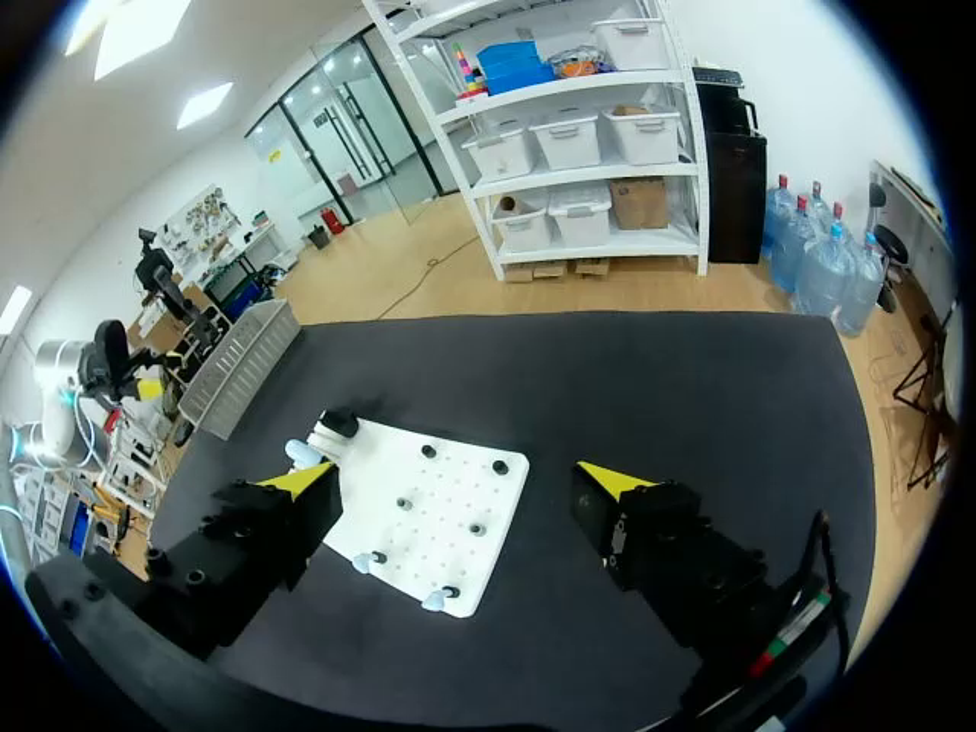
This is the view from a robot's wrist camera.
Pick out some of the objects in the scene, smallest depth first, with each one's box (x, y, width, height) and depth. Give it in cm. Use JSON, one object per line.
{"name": "white pegboard", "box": [325, 419, 204, 199], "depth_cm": 27.3}
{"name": "gray plastic basket", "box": [178, 300, 122, 141], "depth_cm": 47.9}
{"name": "white storage bin", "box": [604, 107, 76, 58], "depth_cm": 88.7}
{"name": "white storage bin", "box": [529, 108, 72, 63], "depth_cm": 107.8}
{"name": "white metal shelf", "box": [471, 152, 227, 46], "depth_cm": 108.6}
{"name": "white storage bin", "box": [462, 120, 73, 60], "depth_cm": 123.7}
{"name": "white metal shelf", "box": [499, 220, 199, 45], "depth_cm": 128.2}
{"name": "brown cardboard box", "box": [610, 177, 59, 53], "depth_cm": 130.4}
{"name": "white storage bin", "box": [549, 183, 63, 66], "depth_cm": 133.1}
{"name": "brown cardboard box", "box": [575, 258, 35, 20], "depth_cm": 151.2}
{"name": "white storage bin", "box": [491, 203, 63, 49], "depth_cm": 152.7}
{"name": "brown cardboard box", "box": [534, 261, 33, 18], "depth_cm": 164.5}
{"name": "brown cardboard box", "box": [505, 264, 29, 20], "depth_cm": 176.2}

